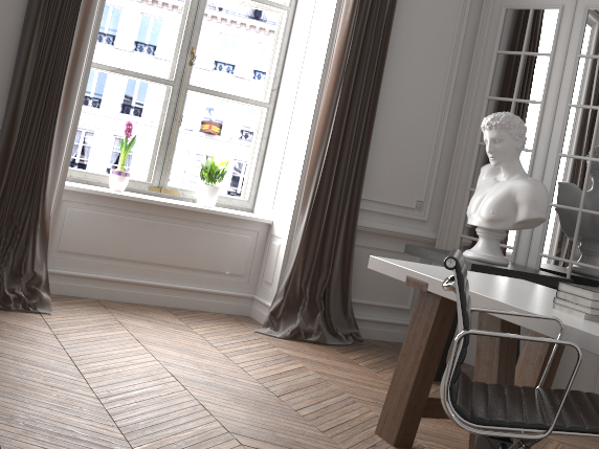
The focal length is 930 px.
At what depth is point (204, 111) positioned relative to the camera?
9.54 metres

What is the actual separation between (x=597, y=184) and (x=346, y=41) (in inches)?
74.8

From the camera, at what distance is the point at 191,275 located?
6.42 m

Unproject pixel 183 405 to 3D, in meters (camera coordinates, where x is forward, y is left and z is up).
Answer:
(4.07, 0.48, -0.76)

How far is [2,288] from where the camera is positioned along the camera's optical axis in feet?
17.5

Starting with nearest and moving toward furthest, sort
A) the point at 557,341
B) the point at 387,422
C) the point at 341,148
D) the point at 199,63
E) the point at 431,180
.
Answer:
the point at 557,341 → the point at 387,422 → the point at 341,148 → the point at 431,180 → the point at 199,63

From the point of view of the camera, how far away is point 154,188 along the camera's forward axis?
6.55 meters

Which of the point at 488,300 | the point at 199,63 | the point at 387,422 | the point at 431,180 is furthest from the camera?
the point at 199,63

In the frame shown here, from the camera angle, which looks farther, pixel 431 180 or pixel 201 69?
pixel 201 69

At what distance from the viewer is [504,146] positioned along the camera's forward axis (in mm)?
5447

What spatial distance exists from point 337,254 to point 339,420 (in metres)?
2.12

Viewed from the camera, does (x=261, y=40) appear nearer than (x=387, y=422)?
No

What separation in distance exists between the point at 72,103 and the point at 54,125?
166 millimetres

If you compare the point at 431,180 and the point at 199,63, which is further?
the point at 199,63

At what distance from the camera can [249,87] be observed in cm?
961

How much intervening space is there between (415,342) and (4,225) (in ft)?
8.74

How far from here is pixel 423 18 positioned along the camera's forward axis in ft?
21.2

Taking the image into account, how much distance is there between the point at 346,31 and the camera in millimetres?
6124

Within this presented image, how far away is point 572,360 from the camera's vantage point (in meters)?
5.71

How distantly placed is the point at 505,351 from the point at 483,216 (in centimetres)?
161

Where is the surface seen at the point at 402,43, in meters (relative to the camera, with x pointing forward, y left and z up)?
(6.42, -0.72, 1.28)

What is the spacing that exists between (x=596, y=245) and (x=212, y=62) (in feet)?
16.6

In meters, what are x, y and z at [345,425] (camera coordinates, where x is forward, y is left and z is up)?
(4.22, -0.21, -0.89)
